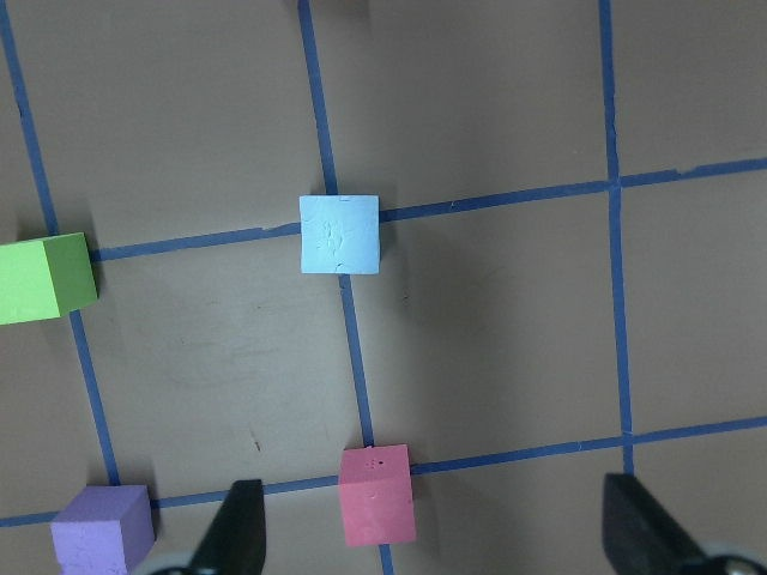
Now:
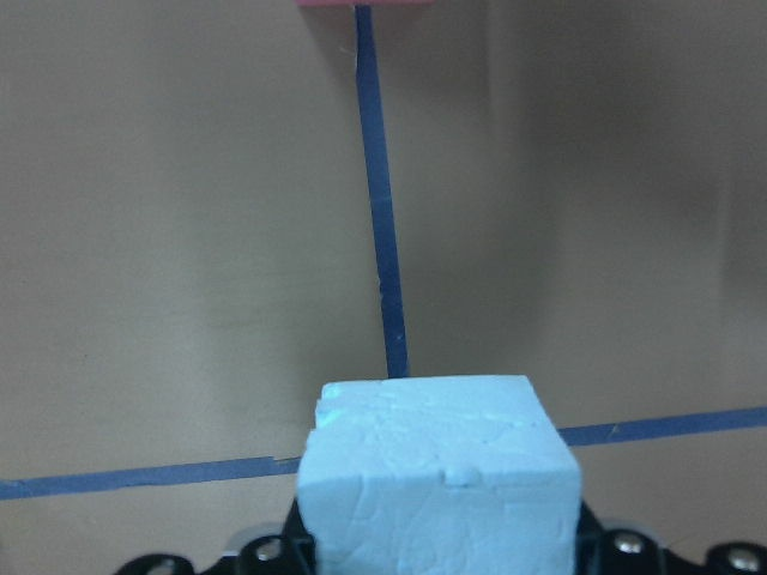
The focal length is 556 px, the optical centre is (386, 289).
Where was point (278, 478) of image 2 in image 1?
[265, 241]
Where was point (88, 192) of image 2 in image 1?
[153, 76]
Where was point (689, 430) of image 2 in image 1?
[495, 205]
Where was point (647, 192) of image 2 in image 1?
[461, 67]
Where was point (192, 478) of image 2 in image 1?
[216, 242]
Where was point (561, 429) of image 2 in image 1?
[423, 206]
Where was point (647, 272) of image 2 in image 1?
[464, 113]
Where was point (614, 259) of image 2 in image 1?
[445, 106]
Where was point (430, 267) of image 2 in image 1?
[344, 113]
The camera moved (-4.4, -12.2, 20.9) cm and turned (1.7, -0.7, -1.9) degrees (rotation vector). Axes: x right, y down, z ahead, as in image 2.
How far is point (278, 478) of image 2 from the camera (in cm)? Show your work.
Same point in image 1: (265, 241)
Lens distortion: small
Without the rotation = (265, 241) rotated by (-1.7, 0.7, 1.9) degrees = (274, 254)
Shift in y = 254 - 478 = -224 px
Pixels from centre = 254 - 289 = -35 px
Depth = (focal length * move down - pixels from centre * move ahead) / shift = (556 * (-12.2) - (-35) * 20.9) / (-224) = (-6783.2 - (-731.5)) / (-224) = -6051.7 / (-224) = 27.0 cm
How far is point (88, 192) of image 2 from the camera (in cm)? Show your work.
Same point in image 1: (153, 76)
Lens distortion: small
Without the rotation = (153, 76) rotated by (-1.7, 0.7, 1.9) degrees = (170, 88)
Shift in y = 88 - 192 = -104 px
Pixels from centre = 88 - 289 = -201 px
Depth = (focal length * move down - pixels from centre * move ahead) / shift = (556 * (-12.2) - (-201) * 20.9) / (-104) = (-6783.2 - (-4200.9)) / (-104) = -2582.3 / (-104) = 24.8 cm
